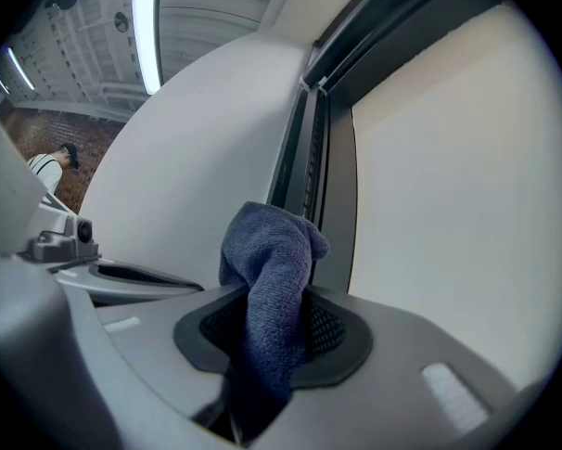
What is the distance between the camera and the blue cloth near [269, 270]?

0.090 meters

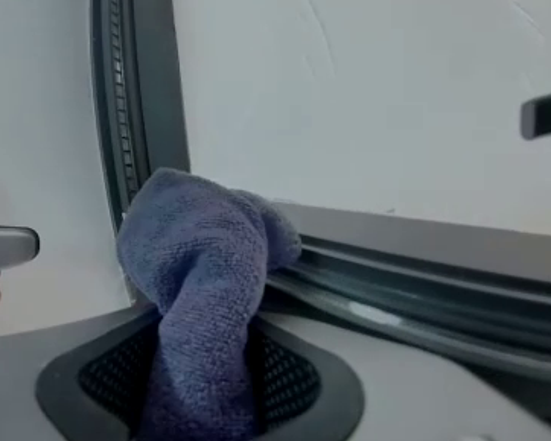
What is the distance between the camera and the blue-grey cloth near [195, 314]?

0.072 meters

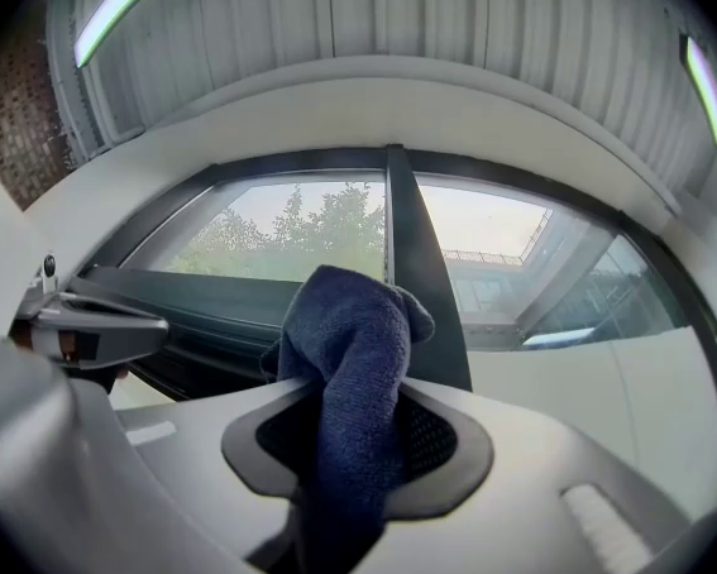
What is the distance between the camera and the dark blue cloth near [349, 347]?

0.086 meters

